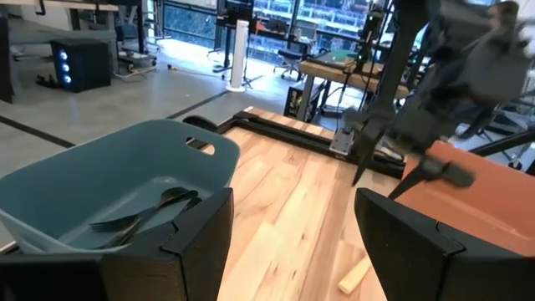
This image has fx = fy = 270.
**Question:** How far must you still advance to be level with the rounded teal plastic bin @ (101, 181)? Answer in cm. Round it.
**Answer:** About 26 cm

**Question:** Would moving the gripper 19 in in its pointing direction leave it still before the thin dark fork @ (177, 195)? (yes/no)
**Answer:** No

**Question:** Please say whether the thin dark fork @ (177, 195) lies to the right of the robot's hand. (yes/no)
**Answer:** No

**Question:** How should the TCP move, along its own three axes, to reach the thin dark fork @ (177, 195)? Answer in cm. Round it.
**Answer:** 17 cm left, 18 cm down, 32 cm forward

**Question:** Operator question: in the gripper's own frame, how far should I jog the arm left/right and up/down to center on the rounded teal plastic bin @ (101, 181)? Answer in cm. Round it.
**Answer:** 26 cm left, 12 cm down

